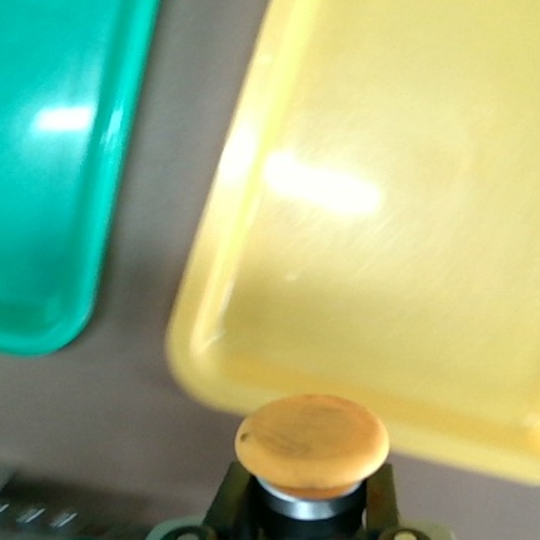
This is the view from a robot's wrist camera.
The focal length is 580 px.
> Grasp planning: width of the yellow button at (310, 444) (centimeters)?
3.7 centimetres
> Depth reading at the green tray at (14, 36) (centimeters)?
28.0 centimetres
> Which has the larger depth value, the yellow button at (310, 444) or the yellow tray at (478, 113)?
the yellow tray
